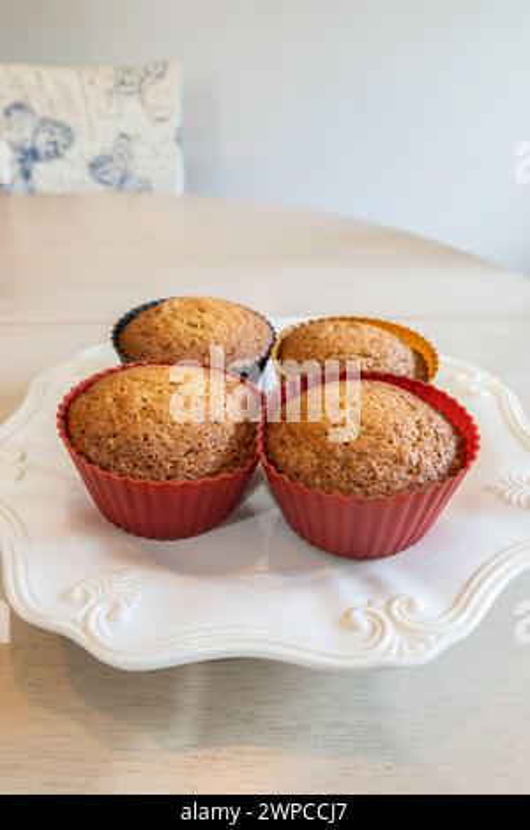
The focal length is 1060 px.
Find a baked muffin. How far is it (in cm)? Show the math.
Position in the image: (366, 461)
Opposite edges: (265, 474), (479, 444)
Apparent size = √((479 - 265)² + (474 - 444)²) = 216 px
Physical size ≈ 7.2 cm
Distance = focal length · physical size / apparent size = 1060 · 7.2 / 216 = 35.3 cm
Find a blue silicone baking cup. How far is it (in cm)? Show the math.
Position in the image: (158, 302)
Opposite edges: (113, 325), (269, 354)
Apparent size = √((269 - 113)² + (354 - 325)²) = 159 px
Physical size ≈ 6.5 cm
Distance = focal length · physical size / apparent size = 1060 · 6.5 / 159 = 43.3 cm
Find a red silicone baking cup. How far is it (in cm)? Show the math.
Position in the image: (370, 511)
Opposite edges: (294, 528), (477, 433)
Apparent size = √((477 - 294)² + (528 - 433)²) = 206 px
Physical size ≈ 6.8 cm
Distance = focal length · physical size / apparent size = 1060 · 6.8 / 206 = 35.0 cm
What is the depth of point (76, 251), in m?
0.63
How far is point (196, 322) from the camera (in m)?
0.44
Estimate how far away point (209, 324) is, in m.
0.44
